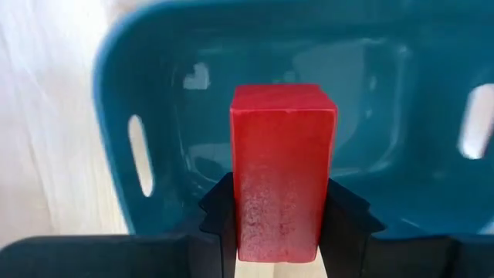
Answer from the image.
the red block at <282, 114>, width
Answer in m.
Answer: 0.03 m
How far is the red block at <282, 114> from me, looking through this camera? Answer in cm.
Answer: 7 cm
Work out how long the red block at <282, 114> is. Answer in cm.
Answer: 6 cm
